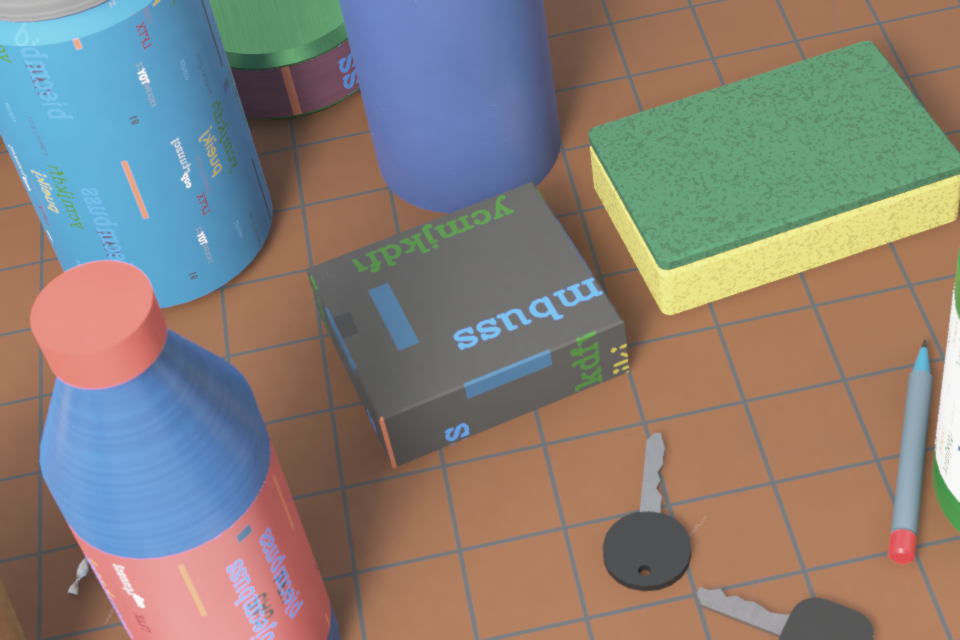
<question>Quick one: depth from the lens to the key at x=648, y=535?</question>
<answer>0.537 m</answer>
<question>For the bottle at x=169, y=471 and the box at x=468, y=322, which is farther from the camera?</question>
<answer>the box</answer>
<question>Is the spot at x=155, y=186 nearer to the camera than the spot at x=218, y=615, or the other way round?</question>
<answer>the spot at x=218, y=615</answer>
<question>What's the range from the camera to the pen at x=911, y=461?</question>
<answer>0.537 m</answer>
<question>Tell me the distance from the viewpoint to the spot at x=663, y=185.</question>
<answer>0.600 m</answer>
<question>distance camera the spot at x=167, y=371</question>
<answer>0.420 m</answer>
